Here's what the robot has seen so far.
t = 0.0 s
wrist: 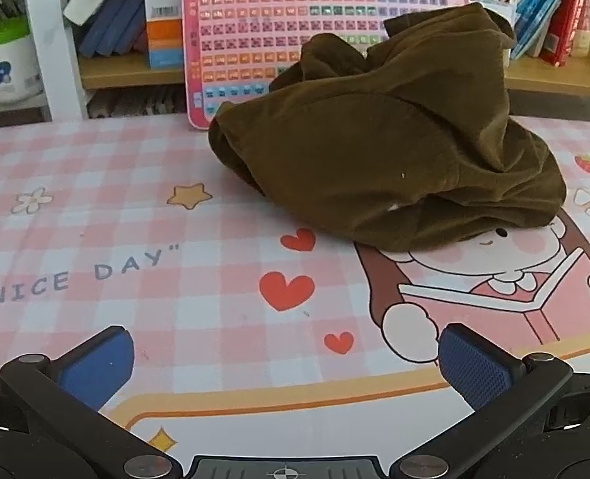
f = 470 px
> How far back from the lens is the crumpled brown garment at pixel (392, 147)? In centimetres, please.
27.5 centimetres.
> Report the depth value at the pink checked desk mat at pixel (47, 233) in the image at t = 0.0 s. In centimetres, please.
32.4 centimetres.
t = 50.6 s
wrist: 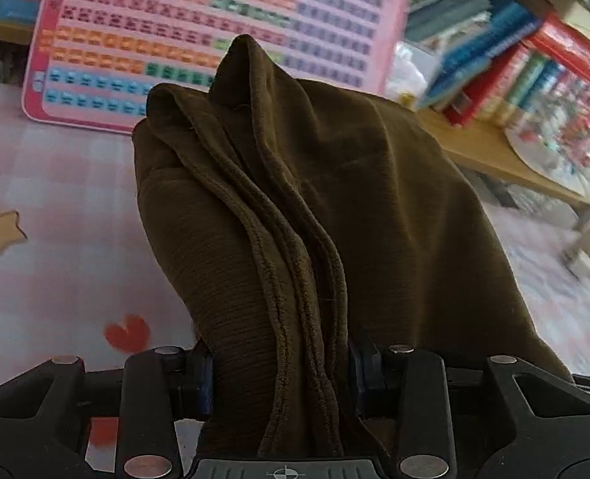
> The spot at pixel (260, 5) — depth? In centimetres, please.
34.1 centimetres.
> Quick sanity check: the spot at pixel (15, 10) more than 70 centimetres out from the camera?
No.
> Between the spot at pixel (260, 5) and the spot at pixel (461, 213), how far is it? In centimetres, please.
25.7 centimetres.
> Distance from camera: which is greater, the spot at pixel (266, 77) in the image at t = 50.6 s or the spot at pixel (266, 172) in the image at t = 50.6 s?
The spot at pixel (266, 77) in the image at t = 50.6 s.
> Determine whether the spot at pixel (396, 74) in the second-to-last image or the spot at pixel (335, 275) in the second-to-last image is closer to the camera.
The spot at pixel (396, 74) in the second-to-last image.
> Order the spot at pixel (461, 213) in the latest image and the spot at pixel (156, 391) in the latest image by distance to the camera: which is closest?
The spot at pixel (156, 391) in the latest image.
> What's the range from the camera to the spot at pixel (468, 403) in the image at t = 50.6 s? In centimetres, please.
9.3 centimetres.
